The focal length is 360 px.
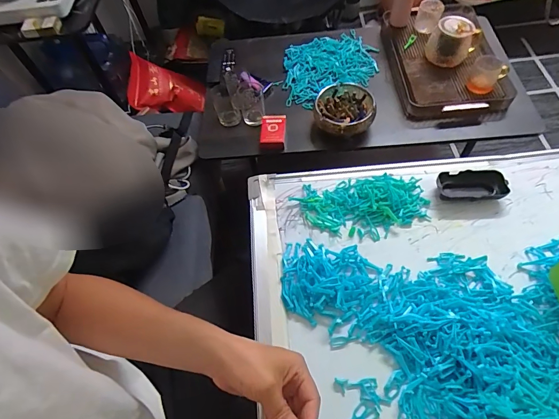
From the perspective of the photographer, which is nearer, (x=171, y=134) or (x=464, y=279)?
(x=464, y=279)

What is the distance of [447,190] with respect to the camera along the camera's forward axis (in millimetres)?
617

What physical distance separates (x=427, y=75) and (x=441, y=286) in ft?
1.939

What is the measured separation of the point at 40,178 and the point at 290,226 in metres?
0.705

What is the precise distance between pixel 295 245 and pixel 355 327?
153 mm

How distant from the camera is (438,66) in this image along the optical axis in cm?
90.0

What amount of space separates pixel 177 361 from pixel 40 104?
0.774m

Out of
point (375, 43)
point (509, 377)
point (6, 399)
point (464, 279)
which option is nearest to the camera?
point (6, 399)

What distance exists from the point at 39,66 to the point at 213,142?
2.450ft

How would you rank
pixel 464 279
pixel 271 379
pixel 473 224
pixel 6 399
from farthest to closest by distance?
pixel 473 224 > pixel 464 279 > pixel 271 379 > pixel 6 399

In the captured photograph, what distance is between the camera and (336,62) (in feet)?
3.187

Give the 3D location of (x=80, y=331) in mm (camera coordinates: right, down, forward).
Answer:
(-235, 143, 424)

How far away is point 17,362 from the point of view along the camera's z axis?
11.53 inches

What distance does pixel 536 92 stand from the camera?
142.0cm

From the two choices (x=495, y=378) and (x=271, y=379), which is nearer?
(x=271, y=379)

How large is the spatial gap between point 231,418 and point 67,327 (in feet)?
0.916

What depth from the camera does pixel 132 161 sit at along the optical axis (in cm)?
91.5

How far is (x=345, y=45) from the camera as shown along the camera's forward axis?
1.001 metres

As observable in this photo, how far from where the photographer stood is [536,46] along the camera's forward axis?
1552mm

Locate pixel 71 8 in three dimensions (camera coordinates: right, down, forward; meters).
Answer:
(-0.638, -0.619, 1.106)

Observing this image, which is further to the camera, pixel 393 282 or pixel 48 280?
pixel 393 282

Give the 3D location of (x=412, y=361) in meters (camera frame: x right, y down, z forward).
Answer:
(0.176, 0.200, 0.474)

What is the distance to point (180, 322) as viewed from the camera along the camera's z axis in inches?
16.46
